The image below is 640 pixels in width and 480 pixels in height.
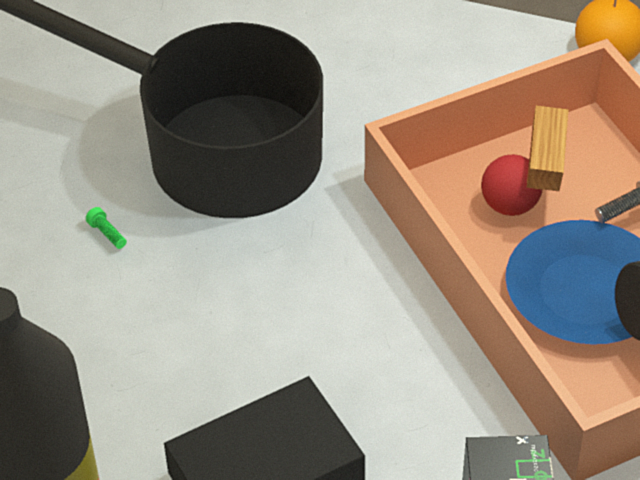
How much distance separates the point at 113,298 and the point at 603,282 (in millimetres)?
437

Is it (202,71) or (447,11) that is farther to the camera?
(447,11)

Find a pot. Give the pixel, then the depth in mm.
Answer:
(218, 108), 1664 mm

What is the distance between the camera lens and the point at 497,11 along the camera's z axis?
69.30 inches

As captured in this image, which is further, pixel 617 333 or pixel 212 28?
pixel 212 28

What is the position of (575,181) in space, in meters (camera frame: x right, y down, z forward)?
(0.241, -0.055, 1.593)

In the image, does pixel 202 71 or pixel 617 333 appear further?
pixel 202 71

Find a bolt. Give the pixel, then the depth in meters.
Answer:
(619, 205), 1.529 meters

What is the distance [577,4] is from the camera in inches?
124.19

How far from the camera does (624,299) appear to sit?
1431 mm

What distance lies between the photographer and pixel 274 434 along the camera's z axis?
53.38 inches

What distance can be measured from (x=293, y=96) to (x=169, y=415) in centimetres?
37.9

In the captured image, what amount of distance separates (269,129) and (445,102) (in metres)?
0.18

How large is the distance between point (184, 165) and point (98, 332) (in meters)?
0.17

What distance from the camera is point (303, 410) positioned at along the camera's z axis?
137.1 centimetres

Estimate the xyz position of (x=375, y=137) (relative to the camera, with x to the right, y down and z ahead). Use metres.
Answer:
(0.050, -0.093, 1.534)

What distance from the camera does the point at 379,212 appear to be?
5.166 ft

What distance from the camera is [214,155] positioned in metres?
1.51

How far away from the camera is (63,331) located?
1.49m
